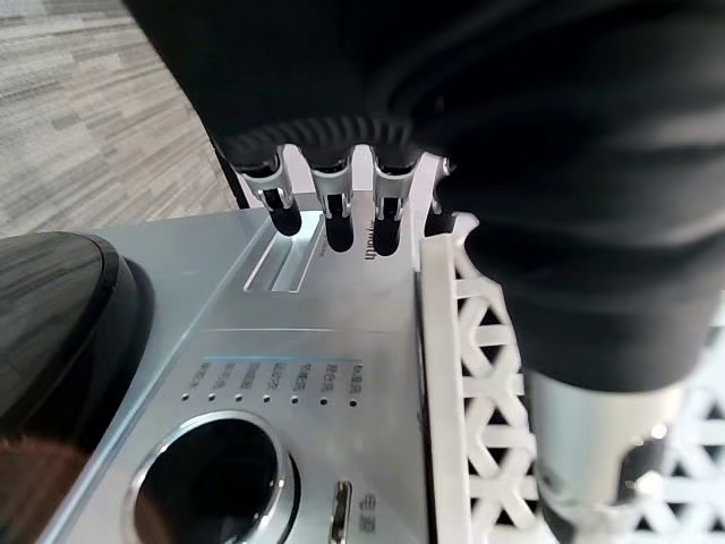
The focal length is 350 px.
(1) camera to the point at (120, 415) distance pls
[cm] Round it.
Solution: Somewhere near 16 cm.
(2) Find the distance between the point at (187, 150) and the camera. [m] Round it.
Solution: I'd say 1.20 m.
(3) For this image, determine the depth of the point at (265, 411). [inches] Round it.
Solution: It's roughly 6 in from the lens.
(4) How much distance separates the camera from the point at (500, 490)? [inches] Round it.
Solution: Its depth is about 4 in.
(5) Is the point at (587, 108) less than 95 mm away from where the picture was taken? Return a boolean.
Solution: True
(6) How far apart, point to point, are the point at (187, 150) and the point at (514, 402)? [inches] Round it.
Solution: Roughly 54 in.
